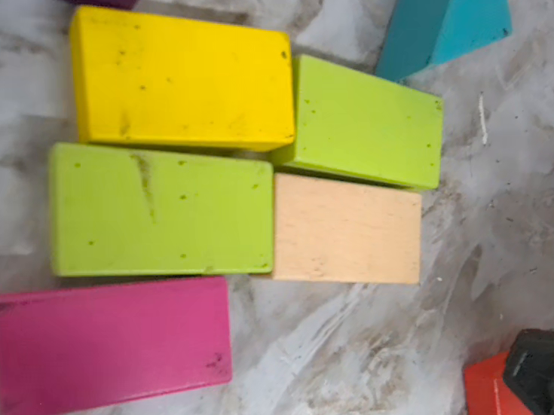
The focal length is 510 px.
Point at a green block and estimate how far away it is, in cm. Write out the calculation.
Pixel: (149, 214)
Edges: (50, 209), (273, 209)
Size in the image = 273 - 50 = 223 px
Real size ~ 6.0 cm
Depth = focal length * real size / size in the image = 510 * 6.0 / 223 = 13.7 cm
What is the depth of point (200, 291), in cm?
13.7
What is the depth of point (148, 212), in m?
0.13
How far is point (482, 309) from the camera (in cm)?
21.1
